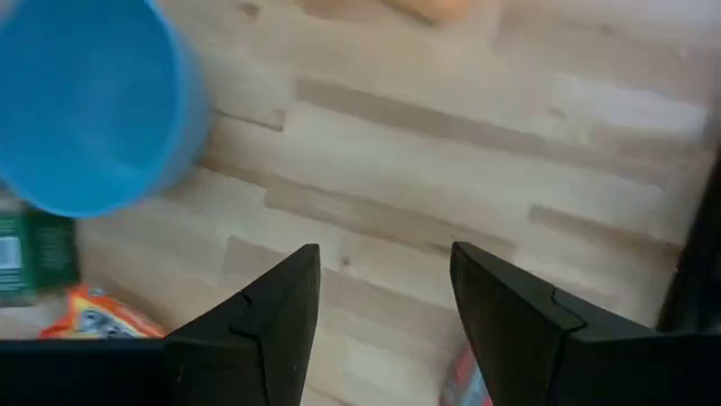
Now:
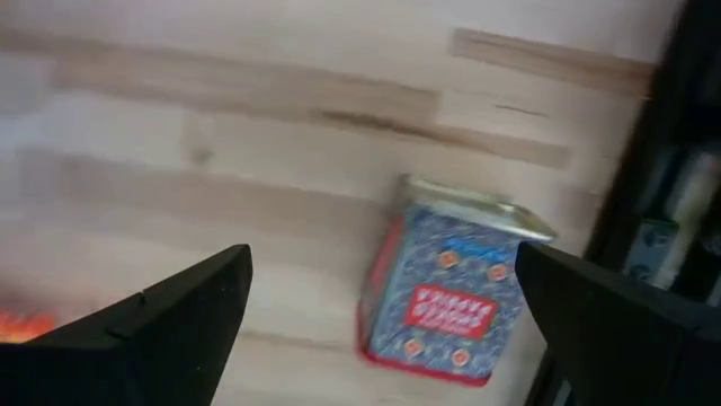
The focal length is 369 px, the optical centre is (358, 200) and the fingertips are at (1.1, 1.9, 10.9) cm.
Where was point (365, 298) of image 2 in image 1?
[447, 391]
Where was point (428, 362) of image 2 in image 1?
out of view
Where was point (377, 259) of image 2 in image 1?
[460, 362]
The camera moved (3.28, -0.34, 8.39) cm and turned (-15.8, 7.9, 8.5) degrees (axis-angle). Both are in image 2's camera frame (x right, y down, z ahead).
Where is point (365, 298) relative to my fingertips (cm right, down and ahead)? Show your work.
In image 1: (447, 391)
Lens distortion: small
Corrected for the turn = (447, 391) rotated by (15.8, -7.9, -8.5) degrees = (406, 263)
Parallax in x = 406 - 365 = 41 px
Pixels from centre = 406 - 358 = 48 px
Depth = (focal length * move right - pixels from centre * move ahead) / parallax = (369 * 3.28 - 48 * 8.39) / 41 = (1210.32 - 402.72) / 41 = 807.6 / 41 = 19.7 cm
Right of the camera = (x - centre x) * depth / focal length = (365 - 358) * 19.7 / 369 = 0.4 cm
Down from the camera = (y - centre y) * depth / focal length = (298 - 200) * 19.7 / 369 = 5.2 cm
Offset = (right, down, depth) - fingertips = (0.4, 5.2, 19.7) - (1.1, 1.9, 10.9) = (-0.7, 3.3, 8.8) cm
If I closed now, would that point be between the fingertips? no
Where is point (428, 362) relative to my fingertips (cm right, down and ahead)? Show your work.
In image 1: out of view, so can't triangulate
Depth ~ 16.5 cm
Right of the camera = (x - centre x) * depth / focal length = (428 - 358) * 16.5 / 369 = 3.1 cm
Down from the camera = (y - centre y) * depth / focal length = (362 - 200) * 16.5 / 369 = 7.2 cm
Offset = (right, down, depth) - fingertips = (3.1, 7.2, 16.5) - (1.1, 1.9, 10.9) = (2.0, 5.3, 5.6) cm
If I closed now, would that point be between the fingertips? no
